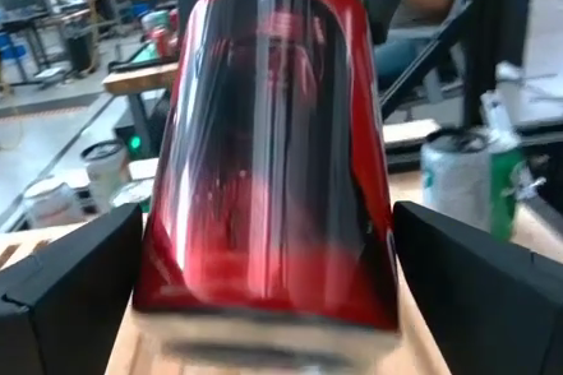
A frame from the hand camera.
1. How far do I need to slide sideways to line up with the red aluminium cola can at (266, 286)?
left 0.004 m
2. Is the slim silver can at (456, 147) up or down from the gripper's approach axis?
down
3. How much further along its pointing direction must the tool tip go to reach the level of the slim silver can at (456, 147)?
0.275 m
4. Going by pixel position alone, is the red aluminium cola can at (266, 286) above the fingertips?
no
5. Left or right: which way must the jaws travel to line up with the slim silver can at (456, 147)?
right
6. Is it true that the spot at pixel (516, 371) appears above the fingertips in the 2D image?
no
